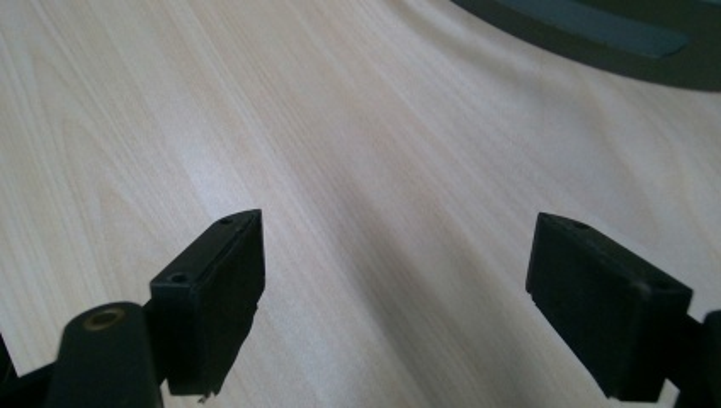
closest to cam between point x=580, y=135 and point x=82, y=116? Point x=580, y=135.
For point x=448, y=56 and point x=201, y=390, which is farther from the camera? Point x=448, y=56.
Please verify whether the lens is less than 7 cm from point x=51, y=206. Answer yes or no. No.
